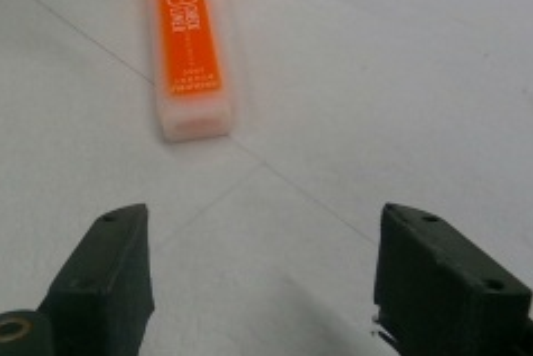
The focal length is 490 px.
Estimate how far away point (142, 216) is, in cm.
9.6
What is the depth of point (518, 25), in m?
0.19
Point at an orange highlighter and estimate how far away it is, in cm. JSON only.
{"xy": [193, 95], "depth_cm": 16.3}
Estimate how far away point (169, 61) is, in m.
0.17
